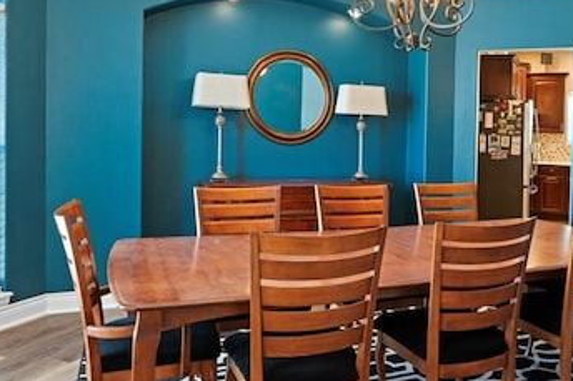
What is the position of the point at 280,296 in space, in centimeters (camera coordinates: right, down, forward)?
(-1, 34, 202)

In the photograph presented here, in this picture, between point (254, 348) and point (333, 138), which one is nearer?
point (254, 348)

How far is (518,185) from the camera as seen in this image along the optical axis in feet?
19.2

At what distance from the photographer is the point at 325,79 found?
5.09 meters

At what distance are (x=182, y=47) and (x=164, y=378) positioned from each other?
2954mm

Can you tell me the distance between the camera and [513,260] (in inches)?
89.4

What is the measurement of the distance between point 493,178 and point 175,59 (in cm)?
320

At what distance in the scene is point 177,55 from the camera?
15.3ft

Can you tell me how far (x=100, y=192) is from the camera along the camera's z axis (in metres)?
4.28

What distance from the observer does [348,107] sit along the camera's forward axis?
488 centimetres

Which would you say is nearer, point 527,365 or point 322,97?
point 527,365

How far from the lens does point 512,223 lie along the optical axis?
2.21 m

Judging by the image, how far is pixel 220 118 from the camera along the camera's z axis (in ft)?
15.3

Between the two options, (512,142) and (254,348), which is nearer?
(254,348)

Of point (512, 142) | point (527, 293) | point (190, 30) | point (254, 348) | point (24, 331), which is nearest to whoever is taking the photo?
point (254, 348)

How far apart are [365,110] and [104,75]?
6.68 ft

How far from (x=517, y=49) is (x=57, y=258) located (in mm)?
3952

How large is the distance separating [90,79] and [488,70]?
3.48 m

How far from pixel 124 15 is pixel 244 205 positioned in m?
1.77

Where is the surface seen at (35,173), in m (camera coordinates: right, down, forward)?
(-1.59, -0.12, 4.05)

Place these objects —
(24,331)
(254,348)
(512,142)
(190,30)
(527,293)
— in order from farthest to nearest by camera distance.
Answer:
(512,142)
(190,30)
(24,331)
(527,293)
(254,348)

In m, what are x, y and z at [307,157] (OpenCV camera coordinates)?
(0.19, -0.29, 5.15)

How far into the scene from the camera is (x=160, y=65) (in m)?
4.62
